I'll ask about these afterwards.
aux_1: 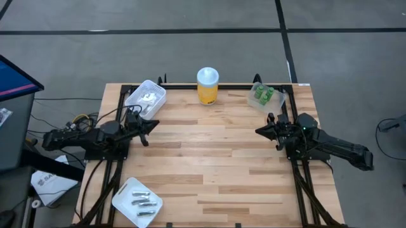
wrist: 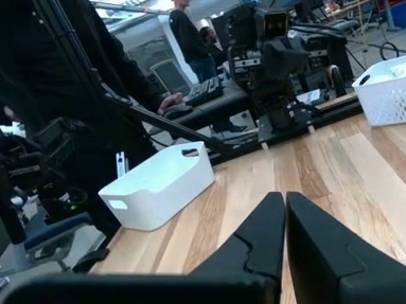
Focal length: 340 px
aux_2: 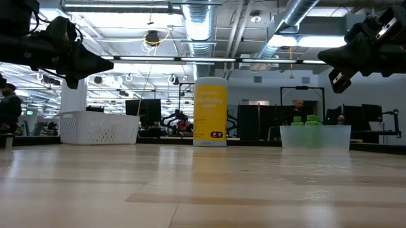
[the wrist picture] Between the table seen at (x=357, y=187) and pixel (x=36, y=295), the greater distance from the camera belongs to the table seen at (x=357, y=187).
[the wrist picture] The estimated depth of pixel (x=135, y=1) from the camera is 453.2 centimetres.
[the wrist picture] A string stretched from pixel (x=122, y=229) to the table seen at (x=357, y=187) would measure 44.2 centimetres.
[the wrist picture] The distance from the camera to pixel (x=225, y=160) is 78.8 centimetres.
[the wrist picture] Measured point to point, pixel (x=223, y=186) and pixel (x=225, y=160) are 13.1 centimetres apart.
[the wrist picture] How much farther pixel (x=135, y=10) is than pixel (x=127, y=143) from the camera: 373.2 centimetres.
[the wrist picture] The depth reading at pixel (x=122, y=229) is 68.3 centimetres.
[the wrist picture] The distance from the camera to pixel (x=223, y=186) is 66.6 centimetres.
